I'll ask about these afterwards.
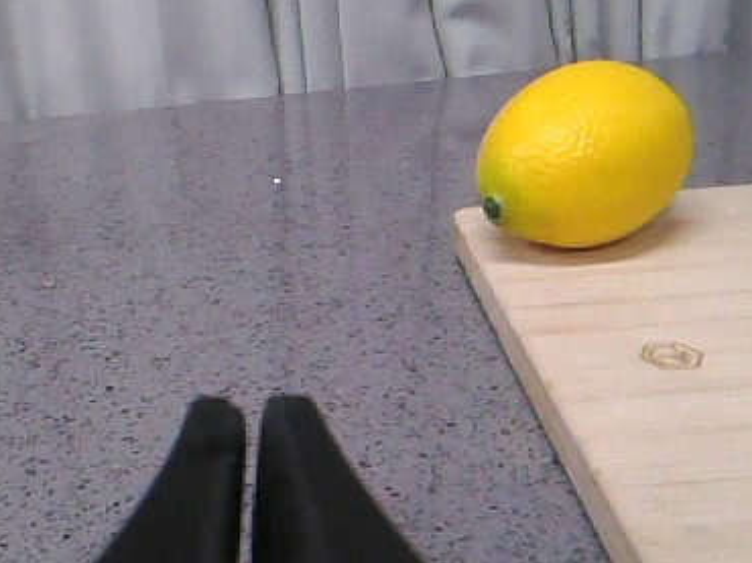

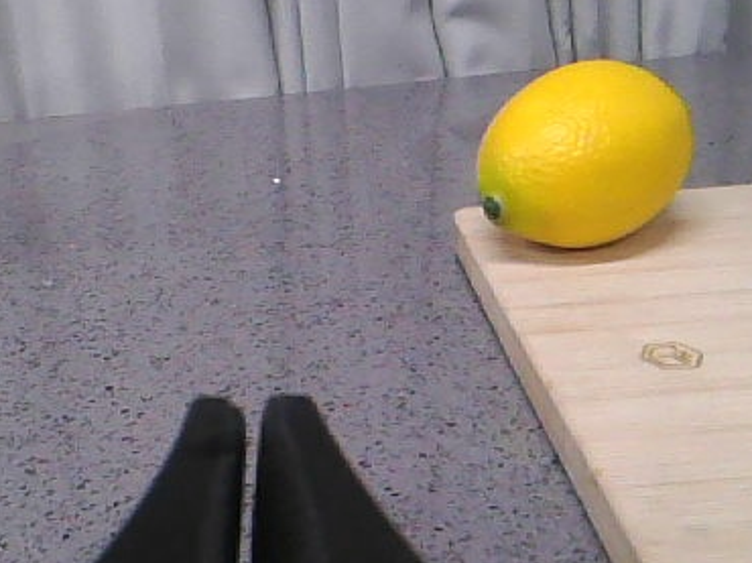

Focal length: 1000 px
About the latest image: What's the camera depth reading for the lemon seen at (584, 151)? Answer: 35 cm.
